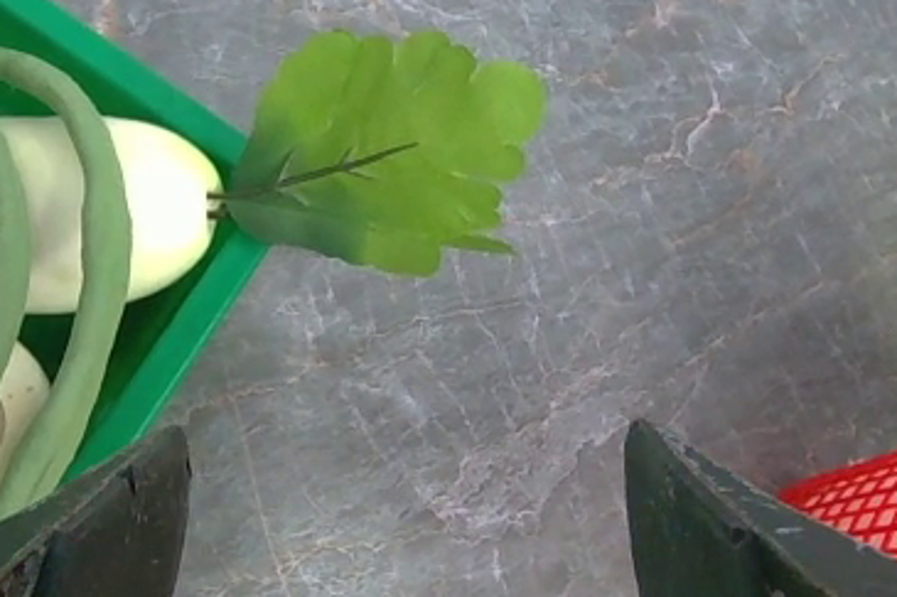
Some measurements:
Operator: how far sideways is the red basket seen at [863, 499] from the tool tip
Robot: About 16 cm right.
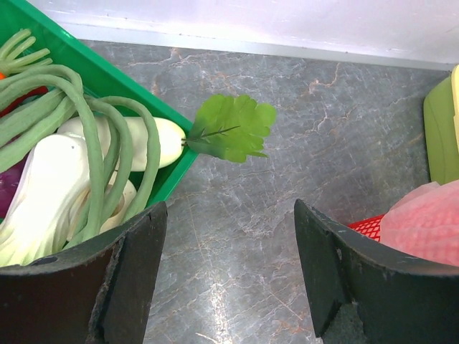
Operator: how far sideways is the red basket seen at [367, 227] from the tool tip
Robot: About 17 cm right.
